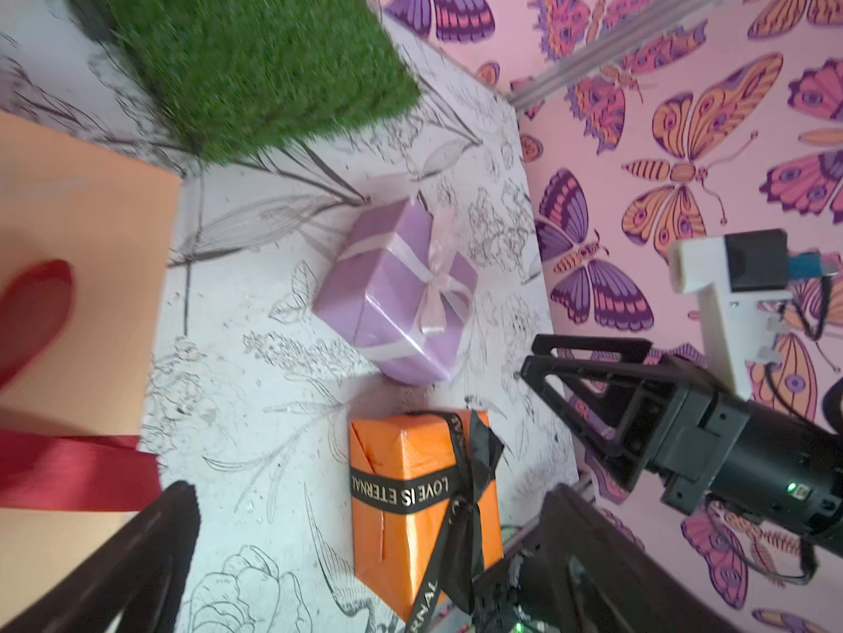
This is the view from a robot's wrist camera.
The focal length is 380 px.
Prompt: Is the pale bow seen at (435, 287) inside the sphere of radius 70cm centered on the gripper fingertips?
Response: yep

Prompt: In the picture, do the jaws of the gripper sit to the left or to the right of the lilac box seen at (389, 287)?
Response: left

Prompt: Is 60cm of forward travel too little to carry the fingertips to the point where they line up with the lilac box seen at (389, 287)?
Response: nope

